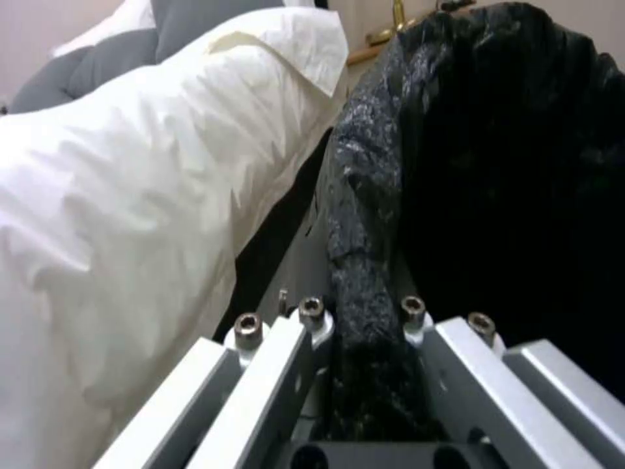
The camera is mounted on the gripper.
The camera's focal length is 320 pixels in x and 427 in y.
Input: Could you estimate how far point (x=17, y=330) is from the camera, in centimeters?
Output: 24.4 centimeters
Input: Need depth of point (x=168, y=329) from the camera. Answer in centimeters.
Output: 35.7 centimeters
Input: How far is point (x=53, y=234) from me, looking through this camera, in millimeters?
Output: 274 millimeters
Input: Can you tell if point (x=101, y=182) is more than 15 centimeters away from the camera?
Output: yes
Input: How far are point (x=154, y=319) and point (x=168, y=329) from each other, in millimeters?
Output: 21 millimeters
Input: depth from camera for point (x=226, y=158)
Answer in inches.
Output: 18.8 inches
